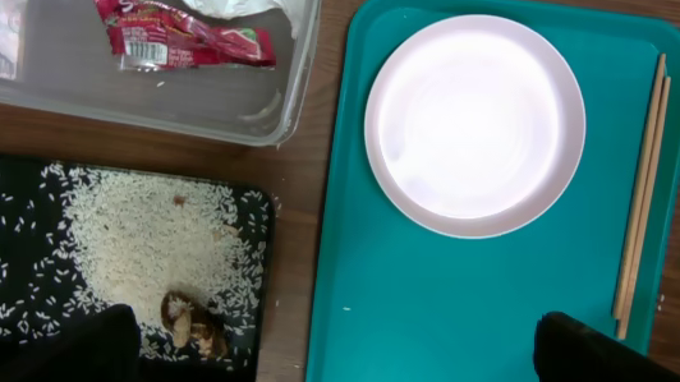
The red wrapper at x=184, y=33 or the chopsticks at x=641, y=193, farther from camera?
The chopsticks
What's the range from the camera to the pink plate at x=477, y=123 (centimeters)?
36.5 centimeters
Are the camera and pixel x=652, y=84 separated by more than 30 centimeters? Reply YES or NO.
YES
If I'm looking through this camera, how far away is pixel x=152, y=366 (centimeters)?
37.9 centimeters
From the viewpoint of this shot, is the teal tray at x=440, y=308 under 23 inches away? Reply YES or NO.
YES
